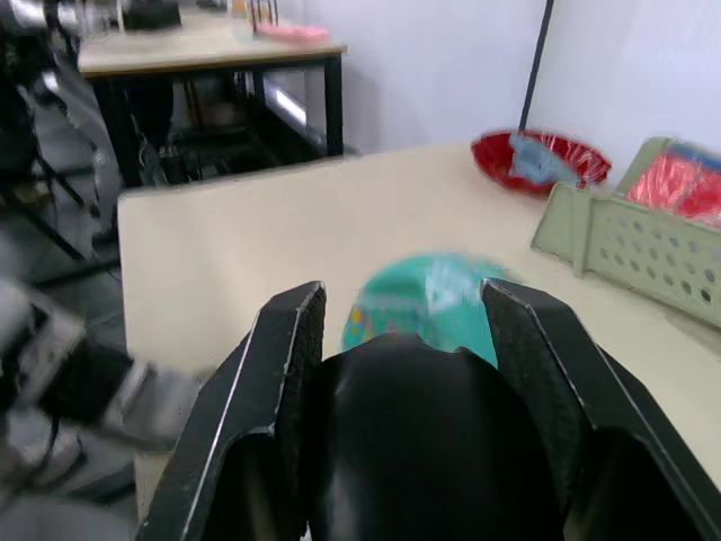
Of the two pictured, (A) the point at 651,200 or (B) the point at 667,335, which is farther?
(A) the point at 651,200

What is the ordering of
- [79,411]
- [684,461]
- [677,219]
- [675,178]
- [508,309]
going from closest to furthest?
[684,461]
[508,309]
[79,411]
[677,219]
[675,178]

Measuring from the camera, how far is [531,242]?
0.590 meters

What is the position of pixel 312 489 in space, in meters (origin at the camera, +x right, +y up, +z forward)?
(-0.007, -0.033, 0.066)

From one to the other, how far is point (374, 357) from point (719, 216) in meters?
0.621

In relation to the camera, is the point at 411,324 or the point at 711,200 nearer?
the point at 411,324

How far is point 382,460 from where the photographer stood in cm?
6.3

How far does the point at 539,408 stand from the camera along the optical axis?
0.069m

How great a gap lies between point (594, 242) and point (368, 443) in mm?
539

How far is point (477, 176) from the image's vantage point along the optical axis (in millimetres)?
775

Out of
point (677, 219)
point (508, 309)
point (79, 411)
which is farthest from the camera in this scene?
point (677, 219)

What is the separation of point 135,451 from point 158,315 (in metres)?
0.198

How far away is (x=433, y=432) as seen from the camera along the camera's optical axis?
6.6 cm

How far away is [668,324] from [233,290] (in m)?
0.498

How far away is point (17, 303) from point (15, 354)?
0.035 metres

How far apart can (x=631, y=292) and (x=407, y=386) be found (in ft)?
1.814

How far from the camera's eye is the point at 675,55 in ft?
2.293

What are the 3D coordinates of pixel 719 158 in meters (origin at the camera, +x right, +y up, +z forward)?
(0.472, 0.144, 0.571)

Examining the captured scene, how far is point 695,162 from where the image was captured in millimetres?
577

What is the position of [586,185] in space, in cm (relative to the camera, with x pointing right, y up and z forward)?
(34.6, 12.7, 67.1)

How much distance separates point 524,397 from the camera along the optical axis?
0.075 m

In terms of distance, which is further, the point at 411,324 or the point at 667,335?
the point at 667,335

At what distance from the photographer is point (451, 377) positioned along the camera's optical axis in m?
0.074
